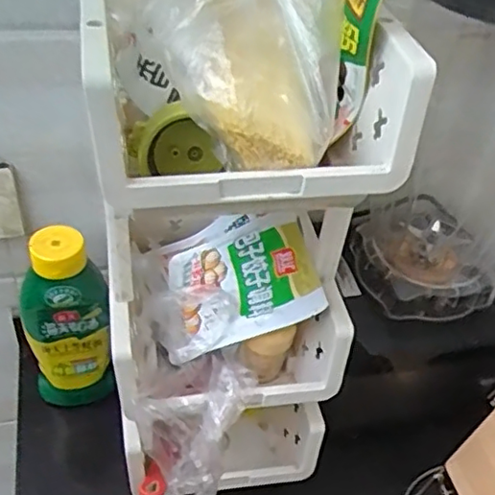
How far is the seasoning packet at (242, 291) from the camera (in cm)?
58.6
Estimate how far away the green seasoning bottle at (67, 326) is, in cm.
68.5
